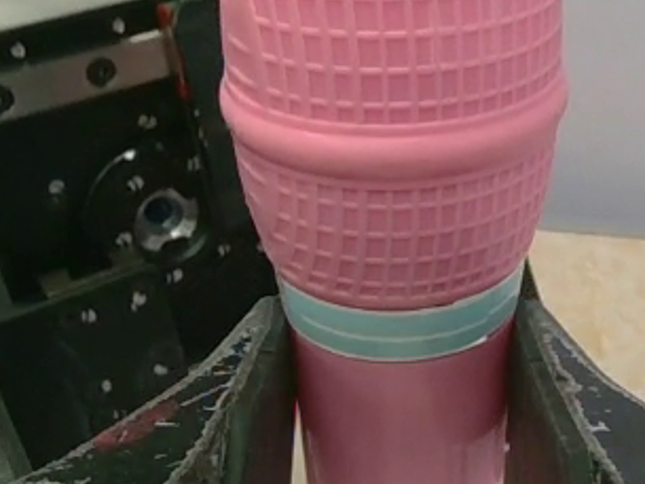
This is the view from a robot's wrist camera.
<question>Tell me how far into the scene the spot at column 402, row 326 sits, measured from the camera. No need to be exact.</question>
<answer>12 cm</answer>
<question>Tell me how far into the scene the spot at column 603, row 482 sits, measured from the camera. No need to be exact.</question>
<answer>8 cm</answer>
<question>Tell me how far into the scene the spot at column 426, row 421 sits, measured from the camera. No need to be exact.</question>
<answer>13 cm</answer>
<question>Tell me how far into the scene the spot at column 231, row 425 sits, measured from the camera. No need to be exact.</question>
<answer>10 cm</answer>
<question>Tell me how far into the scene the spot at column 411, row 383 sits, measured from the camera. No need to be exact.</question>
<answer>12 cm</answer>
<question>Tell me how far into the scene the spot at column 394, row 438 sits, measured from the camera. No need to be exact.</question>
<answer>13 cm</answer>
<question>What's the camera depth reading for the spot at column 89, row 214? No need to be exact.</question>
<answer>20 cm</answer>
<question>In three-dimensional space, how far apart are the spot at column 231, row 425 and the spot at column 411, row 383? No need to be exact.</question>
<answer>3 cm</answer>
